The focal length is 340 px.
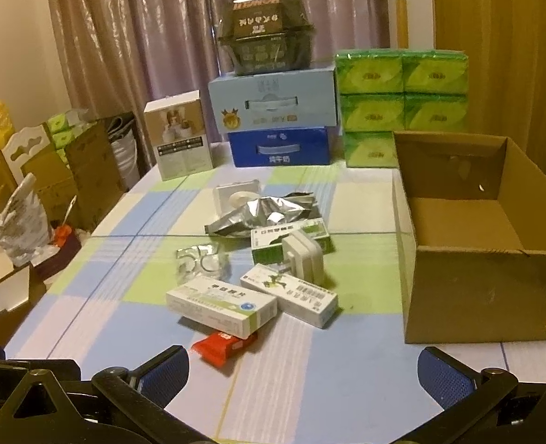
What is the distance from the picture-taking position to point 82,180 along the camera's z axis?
1.315 meters

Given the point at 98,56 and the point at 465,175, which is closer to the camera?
the point at 465,175

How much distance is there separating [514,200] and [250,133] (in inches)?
22.15

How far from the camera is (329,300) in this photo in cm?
39.5

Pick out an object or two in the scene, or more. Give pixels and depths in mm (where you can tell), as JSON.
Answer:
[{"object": "white plug adapter", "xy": [303, 257], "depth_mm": 425}, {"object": "red packet", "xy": [224, 347], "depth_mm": 358}, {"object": "green medicine box", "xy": [279, 241]}, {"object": "white medicine box", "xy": [221, 305], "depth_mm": 390}]

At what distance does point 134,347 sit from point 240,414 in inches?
7.06

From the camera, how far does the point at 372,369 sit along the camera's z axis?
0.332m

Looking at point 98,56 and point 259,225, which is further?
point 98,56

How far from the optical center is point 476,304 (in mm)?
299

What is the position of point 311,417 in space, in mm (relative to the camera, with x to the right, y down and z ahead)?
(35, 186, 297)

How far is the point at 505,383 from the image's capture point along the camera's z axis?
6.8 centimetres

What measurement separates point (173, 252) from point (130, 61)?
60.11 inches

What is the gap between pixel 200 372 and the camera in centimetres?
36.4

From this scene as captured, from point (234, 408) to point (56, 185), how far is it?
1.307 m

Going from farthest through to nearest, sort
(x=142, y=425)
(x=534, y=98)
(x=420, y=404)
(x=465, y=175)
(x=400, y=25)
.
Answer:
(x=400, y=25) > (x=534, y=98) > (x=465, y=175) > (x=420, y=404) > (x=142, y=425)

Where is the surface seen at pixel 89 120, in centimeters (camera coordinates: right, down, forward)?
(-93.6, -53.6, 155.9)

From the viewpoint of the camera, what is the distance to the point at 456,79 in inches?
22.90

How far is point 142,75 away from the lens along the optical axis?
168.6 cm
